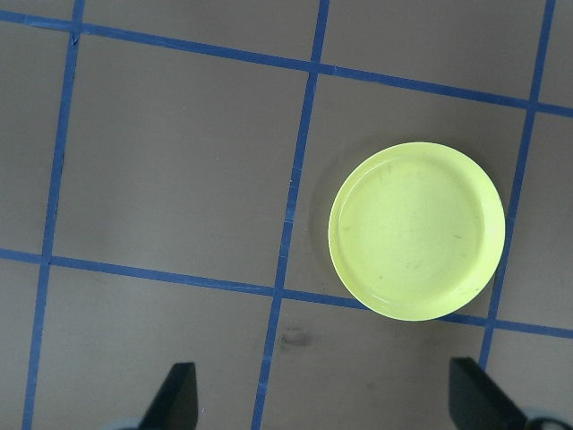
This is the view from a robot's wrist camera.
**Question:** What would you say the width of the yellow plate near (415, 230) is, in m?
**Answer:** The yellow plate near (415, 230) has a width of 0.186 meters.

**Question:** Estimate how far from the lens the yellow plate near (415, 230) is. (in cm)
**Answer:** The yellow plate near (415, 230) sits 43.9 centimeters from the camera.

